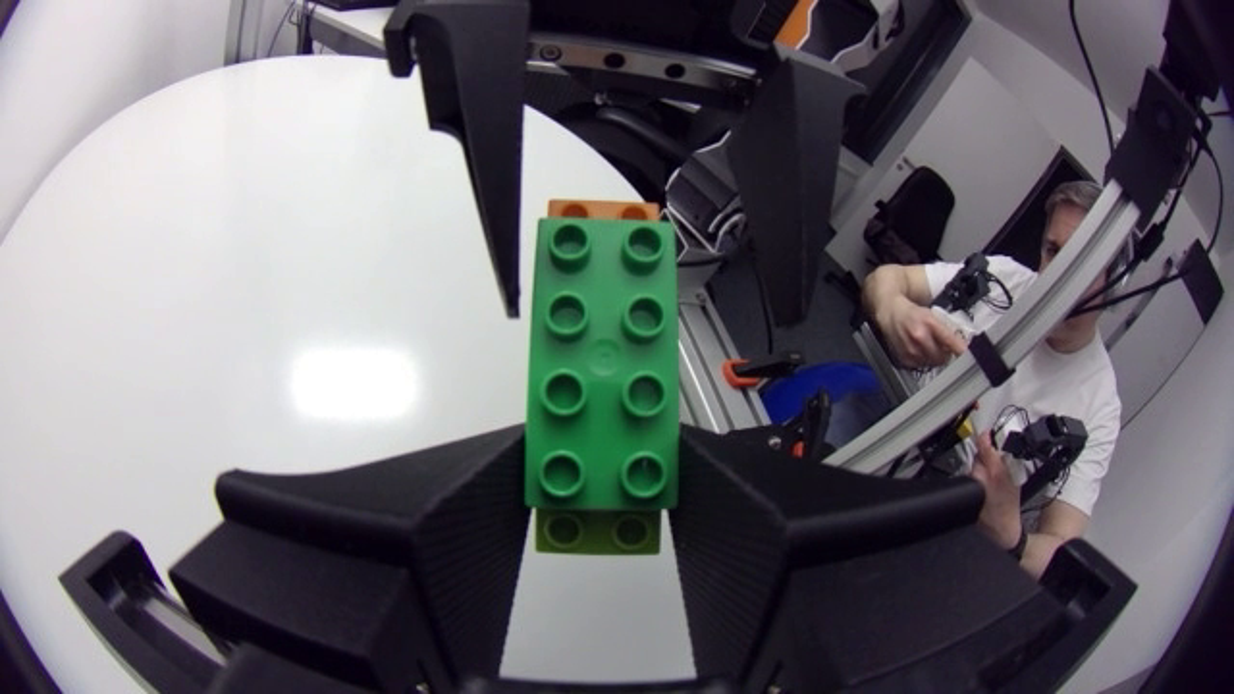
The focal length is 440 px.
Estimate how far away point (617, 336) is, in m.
0.093
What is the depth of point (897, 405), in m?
0.597
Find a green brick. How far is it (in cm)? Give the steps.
Location: (602, 347)
Edge pixels: (601, 218), (601, 509)
Size in pixels = 509 - 218 = 291 px
Physical size ≈ 6.4 cm
Distance from the camera = focal length * physical size / size in pixels = 440 * 6.4 / 291 = 9.7 cm
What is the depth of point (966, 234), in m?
2.184
